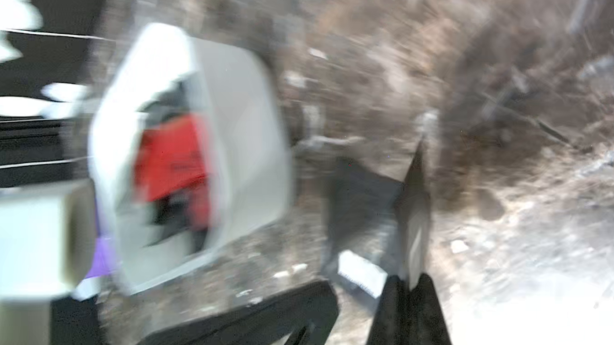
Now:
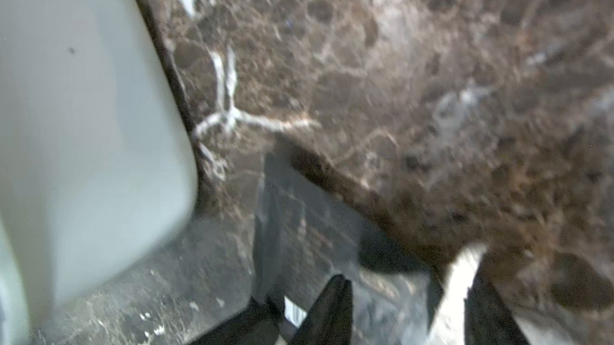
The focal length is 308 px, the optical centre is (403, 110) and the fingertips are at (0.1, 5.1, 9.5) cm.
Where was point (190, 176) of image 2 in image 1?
[292, 176]
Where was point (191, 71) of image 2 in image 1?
[294, 117]
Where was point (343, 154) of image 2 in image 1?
[373, 153]
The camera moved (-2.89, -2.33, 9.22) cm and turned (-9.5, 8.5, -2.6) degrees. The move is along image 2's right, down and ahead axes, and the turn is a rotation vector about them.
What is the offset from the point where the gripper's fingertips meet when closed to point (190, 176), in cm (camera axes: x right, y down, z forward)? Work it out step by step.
Match in image 1: (292, 176)
Lens distortion: small
Without the rotation = (292, 176) rotated by (9.5, -8.5, 2.6) degrees = (238, 120)
Disparity in y = 120 - 176 = -56 px
Pixels from centre = 120 - 110 = 10 px
Depth = (focal length × move down - pixels from centre × move ahead) / disparity = (308 × (-2.33) - 10 × 9.22) / (-56) = (-717.64 - 92.2) / (-56) = -809.84 / (-56) = 14.5 cm
Right of the camera ≈ -10.1 cm
Down from the camera ≈ 2.9 cm
From the fingertips = (right, down, depth) - fingertips = (-10.1, 2.9, 14.5) - (0.1, 5.1, 9.5) = (-10.2, -2.2, 5.0) cm
Between the fingers? no
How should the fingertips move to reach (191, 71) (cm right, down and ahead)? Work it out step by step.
Match in image 1: (294, 117)
Lens distortion: small
Without the rotation = (294, 117) rotated by (9.5, -8.5, 2.6) degrees = (239, 58)
Disparity in x = 239 - 191 = 48 px
Pixels from centre = 239 - 403 = -164 px
Depth = (focal length × move right - pixels from centre × move ahead) / disparity = (308 × (-2.89) - (-164) × 9.22) / 48 = (-890.12 - (-1512.08)) / 48 = 621.96 / 48 = 13.0 cm
Right of the camera = (x - centre x) × depth / focal length = (191 - 403) × 13.0 / 308 = -8.9 cm
Down from the camera = (y - centre y) × depth / focal length = (71 - 110) × 13.0 / 308 = -1.6 cm
From the fingertips = (right, down, depth) - fingertips = (-8.9, -1.6, 13.0) - (0.1, 5.1, 9.5) = (-9.0, -6.7, 3.5) cm
Between the fingers? no
